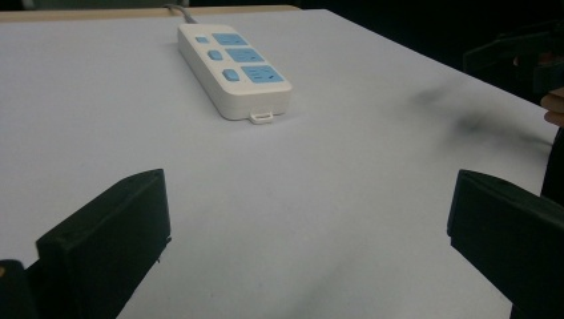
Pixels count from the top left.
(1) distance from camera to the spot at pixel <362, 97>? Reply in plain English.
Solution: It's 14.2 in away.
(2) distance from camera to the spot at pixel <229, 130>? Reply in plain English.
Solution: It's 10.0 in away.
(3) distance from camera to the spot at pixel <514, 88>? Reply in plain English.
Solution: It's 21.0 in away.
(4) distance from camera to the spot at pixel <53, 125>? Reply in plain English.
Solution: It's 8.4 in away.
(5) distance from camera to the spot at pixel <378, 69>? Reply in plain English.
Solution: It's 17.6 in away.
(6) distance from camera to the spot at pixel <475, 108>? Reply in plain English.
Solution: It's 16.4 in away.
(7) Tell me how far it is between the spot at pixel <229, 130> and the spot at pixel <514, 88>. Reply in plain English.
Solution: Somewhere around 22.2 in.
